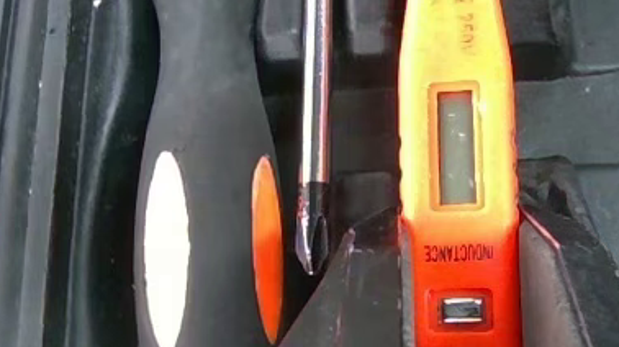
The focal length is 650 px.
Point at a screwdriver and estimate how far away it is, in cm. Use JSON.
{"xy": [208, 254], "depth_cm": 10.1}
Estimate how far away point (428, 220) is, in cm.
9.1
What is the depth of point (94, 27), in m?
0.113
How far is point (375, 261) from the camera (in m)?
0.082
